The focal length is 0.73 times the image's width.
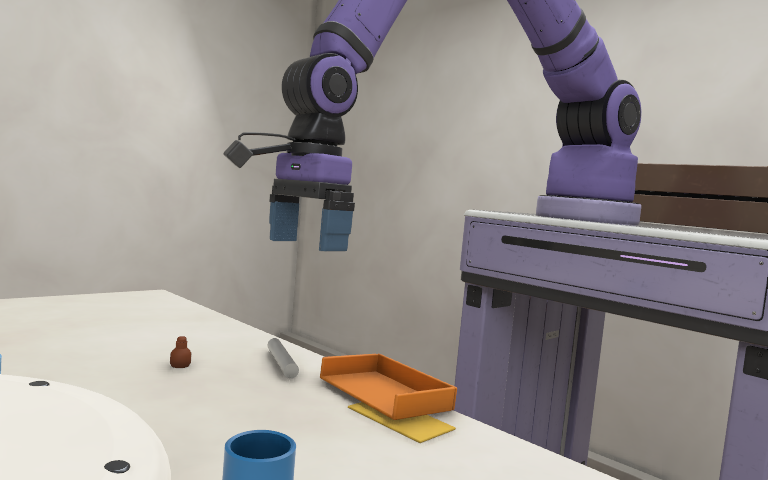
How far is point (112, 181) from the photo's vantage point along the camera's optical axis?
8.805 feet

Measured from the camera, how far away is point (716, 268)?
832mm

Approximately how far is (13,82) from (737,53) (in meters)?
2.763

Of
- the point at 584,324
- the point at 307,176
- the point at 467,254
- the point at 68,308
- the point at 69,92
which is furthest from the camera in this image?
the point at 69,92

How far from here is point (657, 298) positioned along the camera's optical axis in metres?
0.889

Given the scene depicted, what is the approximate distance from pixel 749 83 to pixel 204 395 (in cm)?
195.8

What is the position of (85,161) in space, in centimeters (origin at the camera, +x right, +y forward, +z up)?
(-137.4, 258.9, 36.1)

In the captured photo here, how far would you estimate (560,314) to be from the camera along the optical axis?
4.783 ft

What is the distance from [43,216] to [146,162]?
0.524m

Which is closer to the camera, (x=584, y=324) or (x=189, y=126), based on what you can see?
(x=584, y=324)

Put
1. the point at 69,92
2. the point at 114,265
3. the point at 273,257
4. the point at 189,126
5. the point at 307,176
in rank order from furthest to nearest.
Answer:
the point at 273,257 > the point at 189,126 > the point at 114,265 > the point at 69,92 > the point at 307,176

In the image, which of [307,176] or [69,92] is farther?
[69,92]

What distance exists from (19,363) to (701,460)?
6.755 ft

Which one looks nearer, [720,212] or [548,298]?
[548,298]

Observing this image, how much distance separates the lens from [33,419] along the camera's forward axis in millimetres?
341

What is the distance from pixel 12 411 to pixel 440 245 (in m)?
2.427

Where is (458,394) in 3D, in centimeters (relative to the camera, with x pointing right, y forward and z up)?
(16.0, 120.8, -33.2)

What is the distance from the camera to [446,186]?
2.698 m

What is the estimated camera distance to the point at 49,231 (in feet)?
8.264

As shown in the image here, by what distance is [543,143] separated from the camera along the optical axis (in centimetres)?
234.3

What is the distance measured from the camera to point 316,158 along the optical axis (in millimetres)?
667

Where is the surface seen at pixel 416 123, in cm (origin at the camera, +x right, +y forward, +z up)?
(16.4, 283.4, 58.7)

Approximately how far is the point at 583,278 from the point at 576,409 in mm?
724
